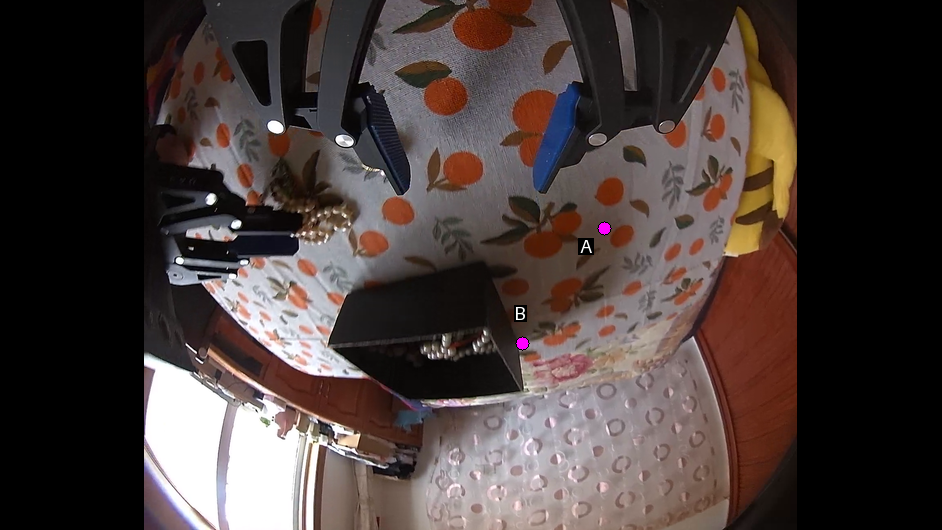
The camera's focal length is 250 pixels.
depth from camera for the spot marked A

About 159 mm

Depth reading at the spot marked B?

About 255 mm

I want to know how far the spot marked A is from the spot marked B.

About 155 mm

